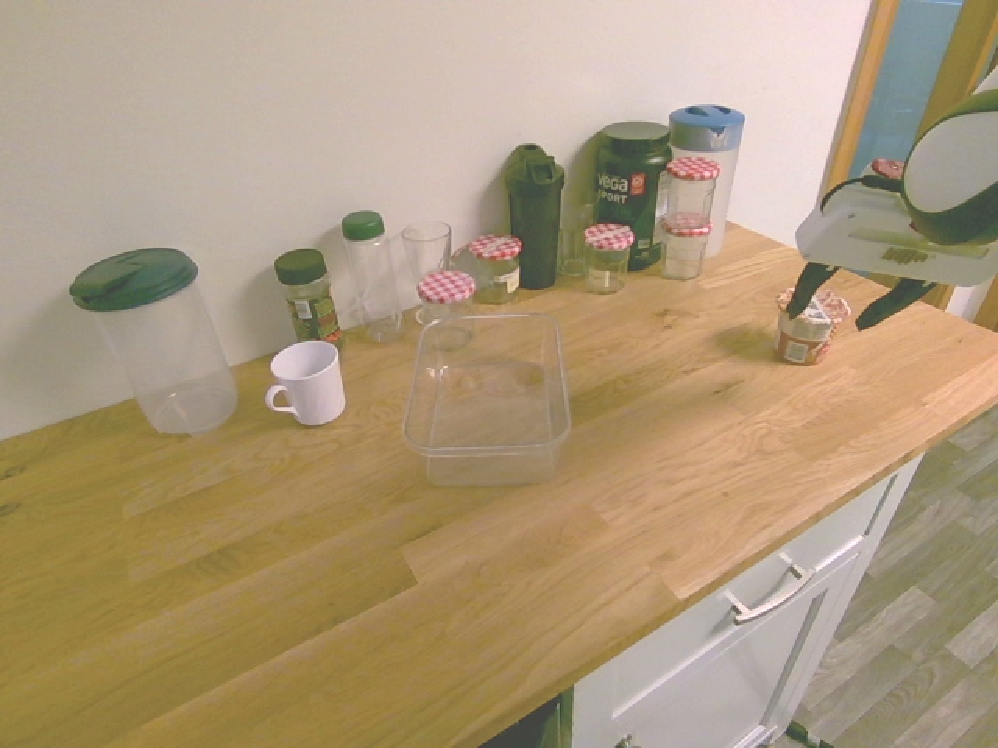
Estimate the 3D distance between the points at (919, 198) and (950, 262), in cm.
22.2
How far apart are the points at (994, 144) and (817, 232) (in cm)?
19.8
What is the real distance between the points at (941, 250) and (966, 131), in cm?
8.1
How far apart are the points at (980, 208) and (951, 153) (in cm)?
4.3
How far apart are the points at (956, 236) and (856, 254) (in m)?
0.189
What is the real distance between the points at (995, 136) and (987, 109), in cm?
2.5
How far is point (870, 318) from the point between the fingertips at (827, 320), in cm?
4.4
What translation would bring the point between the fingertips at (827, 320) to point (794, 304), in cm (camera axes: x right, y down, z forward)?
-4.8, -1.6, -1.9
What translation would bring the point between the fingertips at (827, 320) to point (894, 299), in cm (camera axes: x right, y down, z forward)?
4.6, -1.8, -4.9
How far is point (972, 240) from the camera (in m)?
0.412
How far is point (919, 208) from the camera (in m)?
0.434
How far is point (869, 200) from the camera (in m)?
0.561
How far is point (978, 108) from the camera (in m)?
0.408
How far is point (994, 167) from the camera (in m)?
0.386
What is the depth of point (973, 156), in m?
0.396
